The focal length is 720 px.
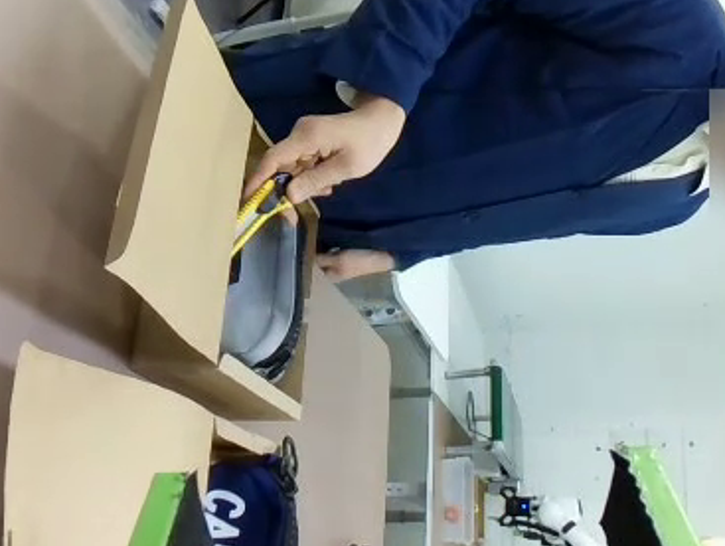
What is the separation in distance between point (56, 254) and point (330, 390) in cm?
60.3

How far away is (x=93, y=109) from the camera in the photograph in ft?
1.828

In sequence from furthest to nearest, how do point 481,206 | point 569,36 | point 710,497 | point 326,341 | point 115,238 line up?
point 710,497
point 326,341
point 481,206
point 569,36
point 115,238

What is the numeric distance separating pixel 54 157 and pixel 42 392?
207 mm

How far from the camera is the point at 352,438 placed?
111.9 centimetres

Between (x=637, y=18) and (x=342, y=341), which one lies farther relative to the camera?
(x=342, y=341)

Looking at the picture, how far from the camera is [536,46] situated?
78.5cm

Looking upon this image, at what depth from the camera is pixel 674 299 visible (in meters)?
3.536

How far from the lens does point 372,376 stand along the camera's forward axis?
1259 millimetres

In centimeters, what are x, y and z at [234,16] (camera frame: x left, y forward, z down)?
(45.1, 238.7, -89.9)

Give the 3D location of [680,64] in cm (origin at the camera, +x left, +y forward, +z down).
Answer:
(-35.8, 73.5, -23.8)

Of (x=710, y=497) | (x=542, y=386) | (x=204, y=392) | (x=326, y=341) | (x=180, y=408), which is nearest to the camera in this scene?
(x=180, y=408)

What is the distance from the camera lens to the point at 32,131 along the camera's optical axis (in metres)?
0.481

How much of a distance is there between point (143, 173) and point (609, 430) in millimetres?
3315

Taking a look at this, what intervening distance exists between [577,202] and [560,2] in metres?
0.254

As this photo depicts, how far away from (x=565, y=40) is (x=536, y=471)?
295.1 centimetres

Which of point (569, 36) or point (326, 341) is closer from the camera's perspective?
point (569, 36)

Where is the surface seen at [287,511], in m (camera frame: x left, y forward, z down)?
(0.069, 0.631, 0.218)

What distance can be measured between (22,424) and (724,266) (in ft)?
11.625

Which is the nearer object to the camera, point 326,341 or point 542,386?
point 326,341

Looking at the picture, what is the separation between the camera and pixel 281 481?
63.9cm

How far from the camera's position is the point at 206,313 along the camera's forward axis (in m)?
0.537

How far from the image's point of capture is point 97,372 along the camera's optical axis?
425mm
